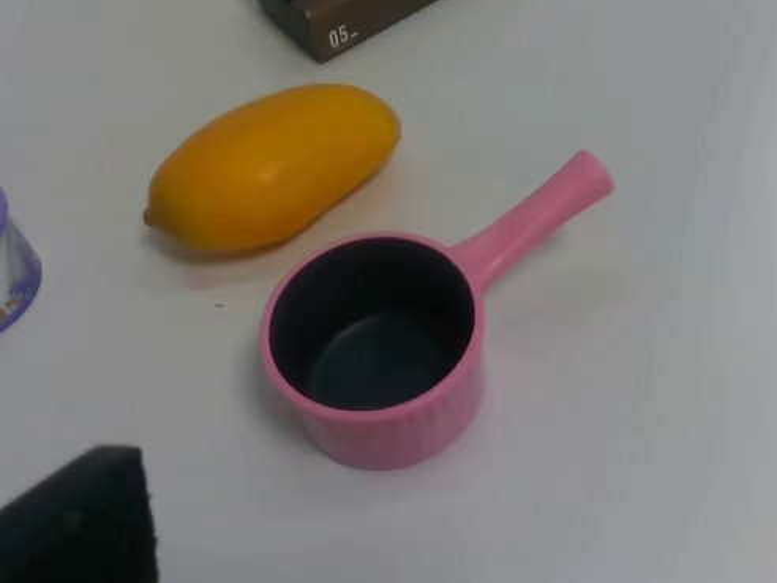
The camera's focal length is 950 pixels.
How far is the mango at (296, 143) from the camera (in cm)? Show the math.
Actual size ≈ 11.1 cm
Edge pixels: (175, 239), (364, 91)
Size in the image = √((364 − 175)² + (239 − 91)²) = 240 px
Distance = focal length × actual size / size in the image = 950 × 11.1 / 240 = 43.9 cm
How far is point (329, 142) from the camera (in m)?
0.435
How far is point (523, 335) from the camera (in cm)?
42.2
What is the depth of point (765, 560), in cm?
35.9
